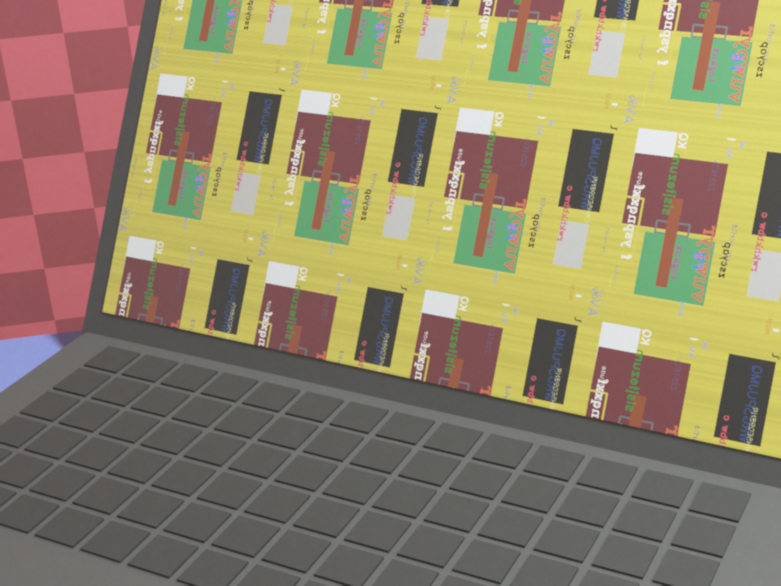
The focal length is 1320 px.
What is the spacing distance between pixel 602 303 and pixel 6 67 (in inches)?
16.83

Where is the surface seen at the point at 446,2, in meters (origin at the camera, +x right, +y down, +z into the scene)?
(0.021, -0.109, 0.498)

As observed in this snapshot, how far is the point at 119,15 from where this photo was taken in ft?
2.438

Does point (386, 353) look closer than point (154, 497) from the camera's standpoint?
No

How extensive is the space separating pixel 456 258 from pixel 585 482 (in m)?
0.098

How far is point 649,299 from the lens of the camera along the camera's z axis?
45.5cm

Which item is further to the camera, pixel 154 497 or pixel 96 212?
pixel 96 212

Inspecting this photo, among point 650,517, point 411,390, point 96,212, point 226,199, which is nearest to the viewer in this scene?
point 650,517

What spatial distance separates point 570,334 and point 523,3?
0.123 metres

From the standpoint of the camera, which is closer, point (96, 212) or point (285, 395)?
point (285, 395)

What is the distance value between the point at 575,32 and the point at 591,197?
0.061 meters

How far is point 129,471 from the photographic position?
0.460m

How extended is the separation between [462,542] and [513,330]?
90 millimetres

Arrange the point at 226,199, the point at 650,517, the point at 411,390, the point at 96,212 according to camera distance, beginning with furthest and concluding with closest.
1. the point at 96,212
2. the point at 226,199
3. the point at 411,390
4. the point at 650,517

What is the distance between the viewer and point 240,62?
1.755 feet

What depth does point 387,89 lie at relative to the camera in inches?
19.89

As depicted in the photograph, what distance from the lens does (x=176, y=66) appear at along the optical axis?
0.548 meters

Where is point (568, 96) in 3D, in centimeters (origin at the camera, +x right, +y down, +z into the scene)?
(6.4, -7.1, 47.4)

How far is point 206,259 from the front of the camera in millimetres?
534

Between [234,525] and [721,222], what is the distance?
191mm

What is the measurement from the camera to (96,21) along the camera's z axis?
743mm

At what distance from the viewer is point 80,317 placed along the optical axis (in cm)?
82.2

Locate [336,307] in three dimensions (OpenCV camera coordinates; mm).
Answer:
(-21, 5, 507)
